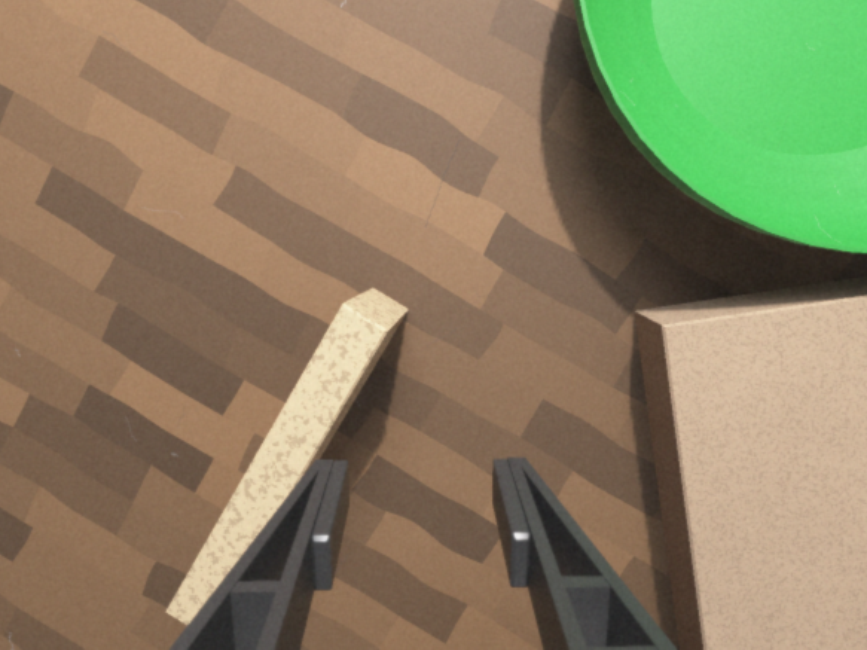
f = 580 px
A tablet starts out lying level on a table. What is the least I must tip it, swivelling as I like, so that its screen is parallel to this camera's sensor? 10 degrees
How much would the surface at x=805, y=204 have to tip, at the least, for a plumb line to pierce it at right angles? 38 degrees
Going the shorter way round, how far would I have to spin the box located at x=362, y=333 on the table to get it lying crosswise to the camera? 59 degrees
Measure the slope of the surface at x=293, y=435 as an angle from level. 0 degrees
